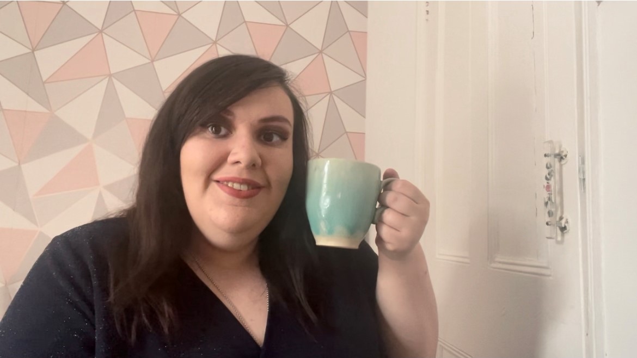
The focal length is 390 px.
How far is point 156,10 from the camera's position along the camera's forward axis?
1397mm

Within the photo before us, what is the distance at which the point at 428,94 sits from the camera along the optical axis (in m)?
1.08

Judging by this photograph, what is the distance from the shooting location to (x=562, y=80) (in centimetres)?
60

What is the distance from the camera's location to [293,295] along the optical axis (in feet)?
2.11

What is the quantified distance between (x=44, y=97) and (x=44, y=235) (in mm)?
449

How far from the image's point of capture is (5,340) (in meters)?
0.49

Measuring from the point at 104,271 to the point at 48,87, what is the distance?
1032mm

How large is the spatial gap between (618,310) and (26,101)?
158 centimetres

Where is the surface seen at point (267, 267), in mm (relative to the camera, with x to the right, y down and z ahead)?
(-88, 153, 685)

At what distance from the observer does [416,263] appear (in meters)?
0.64

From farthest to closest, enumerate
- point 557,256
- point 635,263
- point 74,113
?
point 74,113 > point 557,256 > point 635,263

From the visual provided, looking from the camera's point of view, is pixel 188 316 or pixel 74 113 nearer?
pixel 188 316

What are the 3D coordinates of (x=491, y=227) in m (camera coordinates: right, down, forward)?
(0.33, 0.09, 0.76)

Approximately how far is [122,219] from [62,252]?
0.33 feet

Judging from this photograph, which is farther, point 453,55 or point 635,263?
point 453,55

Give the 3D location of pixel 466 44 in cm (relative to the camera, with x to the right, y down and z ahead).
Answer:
(33, -30, 89)

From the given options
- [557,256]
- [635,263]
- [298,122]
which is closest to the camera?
[635,263]

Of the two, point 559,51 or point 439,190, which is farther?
point 439,190

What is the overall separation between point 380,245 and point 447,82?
0.55 m

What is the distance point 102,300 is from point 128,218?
0.49 feet

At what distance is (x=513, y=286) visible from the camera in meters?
0.68

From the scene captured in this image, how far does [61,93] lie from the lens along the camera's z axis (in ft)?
4.26

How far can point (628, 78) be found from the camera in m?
0.50
